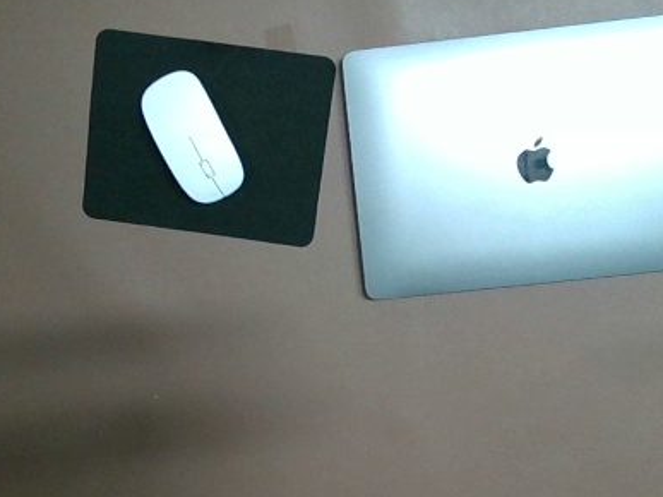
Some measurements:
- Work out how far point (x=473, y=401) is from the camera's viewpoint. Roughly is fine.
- 0.60 metres.
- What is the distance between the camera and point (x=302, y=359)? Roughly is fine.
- 0.60 metres.
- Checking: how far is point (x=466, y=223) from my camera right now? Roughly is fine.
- 0.58 metres.
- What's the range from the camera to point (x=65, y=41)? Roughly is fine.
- 0.57 metres.
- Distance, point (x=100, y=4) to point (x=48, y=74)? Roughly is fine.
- 0.07 metres.
